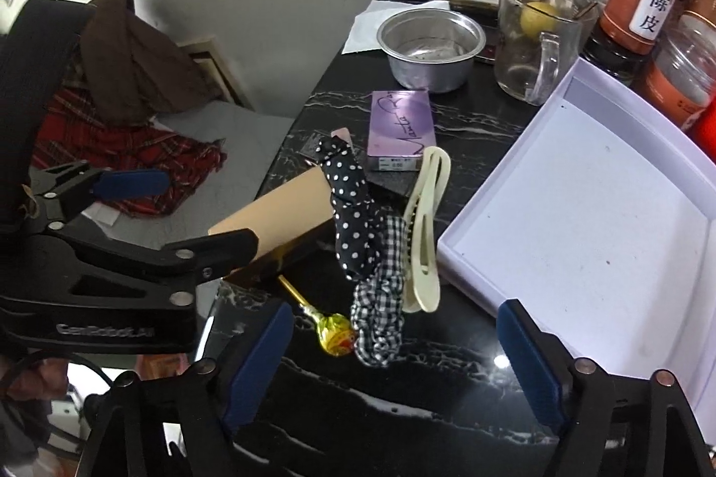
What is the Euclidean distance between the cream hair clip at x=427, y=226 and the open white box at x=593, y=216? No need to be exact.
14cm
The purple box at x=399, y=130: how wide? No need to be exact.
5cm
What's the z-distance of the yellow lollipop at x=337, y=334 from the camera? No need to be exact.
18cm
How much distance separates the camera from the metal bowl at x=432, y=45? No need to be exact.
29cm
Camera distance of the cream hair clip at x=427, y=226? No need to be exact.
21cm
